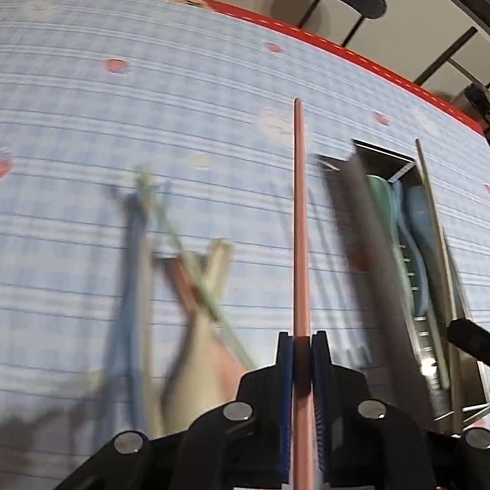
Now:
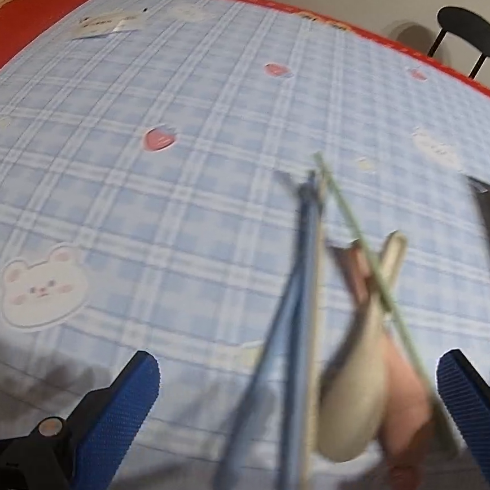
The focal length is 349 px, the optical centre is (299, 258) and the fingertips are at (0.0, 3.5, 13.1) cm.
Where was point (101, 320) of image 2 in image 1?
out of view
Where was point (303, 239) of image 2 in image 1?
[130, 256]
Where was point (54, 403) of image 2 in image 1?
out of view
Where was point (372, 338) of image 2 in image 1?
[202, 350]
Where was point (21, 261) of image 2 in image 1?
out of view
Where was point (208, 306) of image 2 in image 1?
[51, 339]
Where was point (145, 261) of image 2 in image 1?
out of view
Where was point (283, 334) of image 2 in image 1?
[121, 356]
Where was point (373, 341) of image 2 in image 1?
[202, 352]
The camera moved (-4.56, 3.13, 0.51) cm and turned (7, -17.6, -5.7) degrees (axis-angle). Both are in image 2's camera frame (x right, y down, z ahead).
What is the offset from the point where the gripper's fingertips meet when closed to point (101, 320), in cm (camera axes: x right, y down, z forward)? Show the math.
In image 1: out of view, so can't triangulate
Depth by eye: about 17.0 cm
Right of the camera: about -11.0 cm
Down from the camera: about 3.5 cm
Offset = (right, down, depth) - fingertips = (-11.0, 3.5, 17.0) - (0.0, 3.5, 13.1) = (-11.0, 0.0, 3.9) cm
Would the fingertips close on that exact spot? no
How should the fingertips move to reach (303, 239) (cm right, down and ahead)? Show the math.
In image 1: (130, 256)
Lens distortion: too large to triangulate
Depth by eye: about 23.6 cm
Right of the camera = (x - centre x) * depth / focal length = (303 - 299) * 23.6 / 349 = 0.3 cm
Down from the camera = (y - centre y) * depth / focal length = (239 - 258) * 23.6 / 349 = -1.3 cm
Offset = (right, down, depth) - fingertips = (0.3, -1.3, 23.6) - (0.0, 3.5, 13.1) = (0.3, -4.8, 10.5) cm
Would the fingertips close on that exact spot? no
